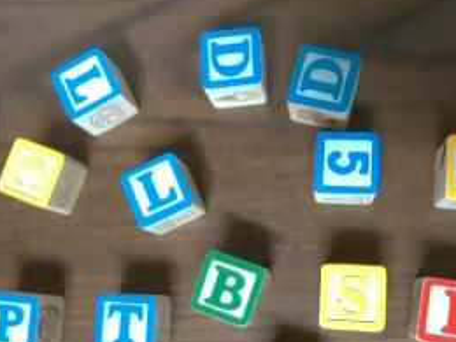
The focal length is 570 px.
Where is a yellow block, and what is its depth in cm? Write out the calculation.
Pixel: (355, 283)
Opposite edges: (351, 330), (354, 265)
Size in the image = √((354 − 351)² + (330 − 265)²) = 65 px
Actual size ≈ 3.0 cm
Depth = focal length × actual size ÷ size in the image = 570 × 3.0 ÷ 65 = 26.3 cm
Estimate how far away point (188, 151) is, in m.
0.31
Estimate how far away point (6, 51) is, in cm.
33.6
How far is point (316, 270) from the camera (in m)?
0.30
